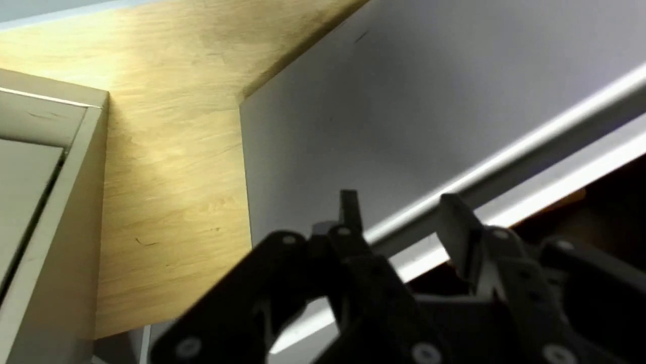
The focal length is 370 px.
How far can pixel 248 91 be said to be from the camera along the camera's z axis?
47.0 cm

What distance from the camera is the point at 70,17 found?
15.06 inches
